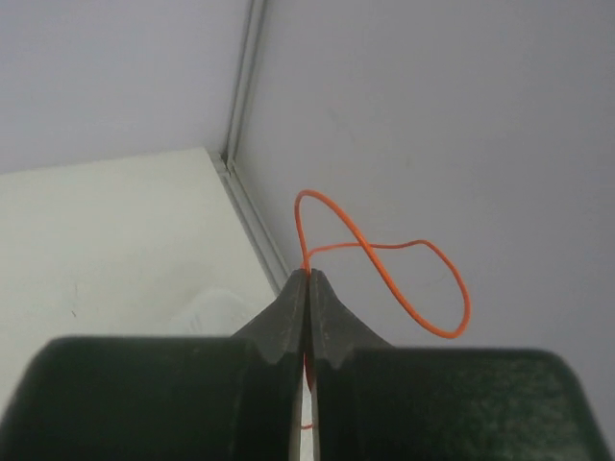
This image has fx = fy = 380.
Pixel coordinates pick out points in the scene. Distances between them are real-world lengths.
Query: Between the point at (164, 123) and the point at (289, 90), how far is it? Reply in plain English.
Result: Going straight from the point at (289, 90) to the point at (164, 123) covers 274 millimeters.
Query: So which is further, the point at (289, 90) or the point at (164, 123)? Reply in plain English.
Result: Given the point at (289, 90) and the point at (164, 123), the farther one from the lens is the point at (164, 123).
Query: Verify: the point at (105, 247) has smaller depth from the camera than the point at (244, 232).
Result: Yes.
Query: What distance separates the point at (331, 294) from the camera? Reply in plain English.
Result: From the viewpoint of this photo, the point at (331, 294) is 112 millimeters away.
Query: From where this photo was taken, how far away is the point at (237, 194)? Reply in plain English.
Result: The distance between the lens and the point at (237, 194) is 793 millimeters.
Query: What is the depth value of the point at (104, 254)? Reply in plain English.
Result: The point at (104, 254) appears at a camera distance of 612 millimeters.
